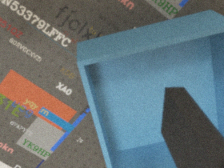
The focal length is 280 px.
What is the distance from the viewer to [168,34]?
0.183 metres

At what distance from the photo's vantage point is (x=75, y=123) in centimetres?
24.0

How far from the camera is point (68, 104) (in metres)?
0.231

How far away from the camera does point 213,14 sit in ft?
0.645

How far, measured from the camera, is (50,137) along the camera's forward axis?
0.799 feet

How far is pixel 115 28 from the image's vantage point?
206 mm

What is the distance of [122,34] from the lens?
0.659 feet

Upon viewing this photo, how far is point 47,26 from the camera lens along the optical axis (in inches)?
7.86
